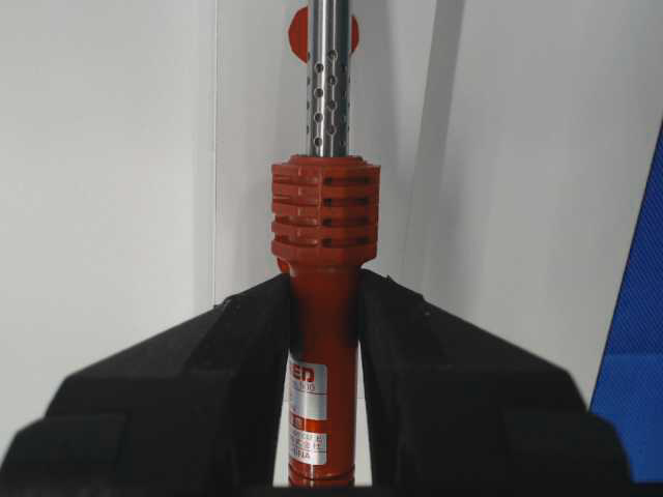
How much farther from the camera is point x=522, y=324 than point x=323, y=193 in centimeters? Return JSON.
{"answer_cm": 10.3}
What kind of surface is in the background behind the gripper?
A plain white or pale grey surface
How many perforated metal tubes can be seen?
There is one perforated metal tube.
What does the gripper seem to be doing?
It seems to be gripping or picking up a red-handled tool with a metal shaft.
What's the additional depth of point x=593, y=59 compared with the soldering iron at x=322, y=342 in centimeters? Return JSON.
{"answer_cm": 5.7}
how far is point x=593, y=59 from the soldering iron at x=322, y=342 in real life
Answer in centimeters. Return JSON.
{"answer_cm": 13.1}
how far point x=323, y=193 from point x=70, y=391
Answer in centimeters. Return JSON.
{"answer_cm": 7.7}
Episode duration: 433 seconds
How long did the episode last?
The episode lasted 433 seconds.
